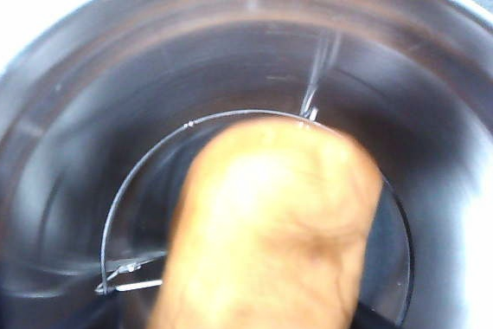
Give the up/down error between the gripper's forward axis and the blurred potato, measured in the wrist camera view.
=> up by 1.0 inches
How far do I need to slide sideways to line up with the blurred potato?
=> right by 0.3 inches
